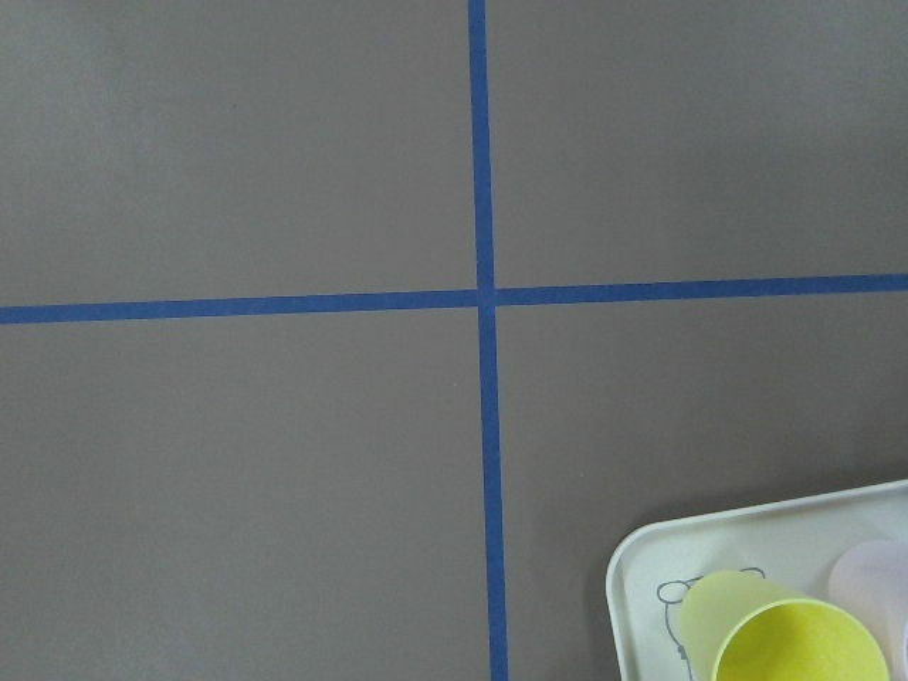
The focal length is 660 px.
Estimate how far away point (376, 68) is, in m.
0.386
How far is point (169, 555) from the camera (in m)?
0.375
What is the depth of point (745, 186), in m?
0.379
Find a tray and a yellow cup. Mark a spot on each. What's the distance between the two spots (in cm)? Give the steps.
Tray: at (789, 542), depth ≈ 36.6 cm
Yellow cup: at (805, 632), depth ≈ 33.6 cm
Offset across the image ≈ 3.8 cm
Depth offset = 36.6 - 33.6 = 3.0 cm
Total distance = √(offset across the image² + depth offset²) = √(3.8² + 3.0²) = 4.8 cm
